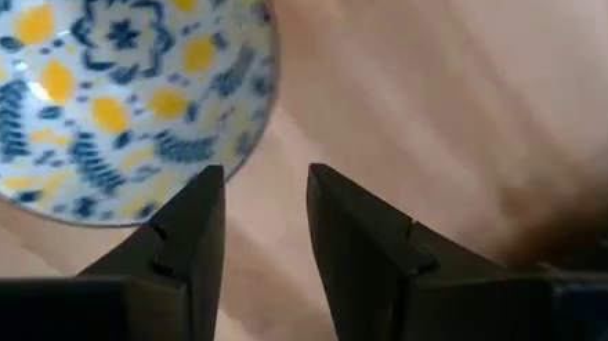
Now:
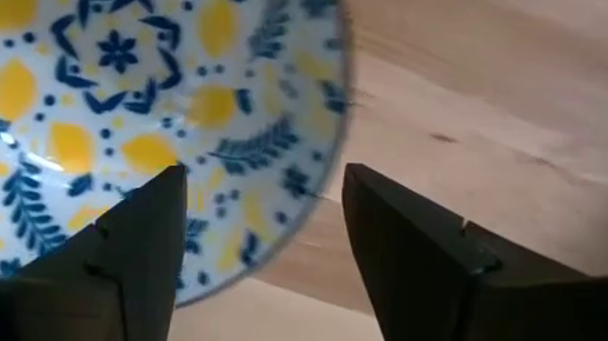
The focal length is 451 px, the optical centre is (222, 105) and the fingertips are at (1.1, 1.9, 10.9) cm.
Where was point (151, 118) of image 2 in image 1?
[123, 89]
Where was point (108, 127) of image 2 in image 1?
[89, 82]
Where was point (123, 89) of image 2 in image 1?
[114, 61]
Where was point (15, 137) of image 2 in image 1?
[21, 57]
